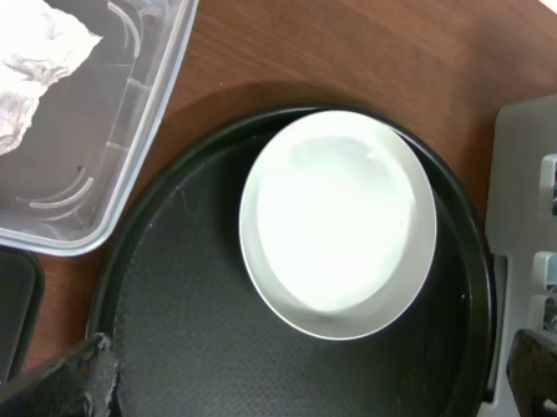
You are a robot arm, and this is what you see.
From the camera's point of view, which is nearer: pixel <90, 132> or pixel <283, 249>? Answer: Pixel <90, 132>
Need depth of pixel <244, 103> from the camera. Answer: Approx. 13 inches
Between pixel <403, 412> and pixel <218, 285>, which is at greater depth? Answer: Pixel <403, 412>
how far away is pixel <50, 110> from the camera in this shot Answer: Approx. 11 inches
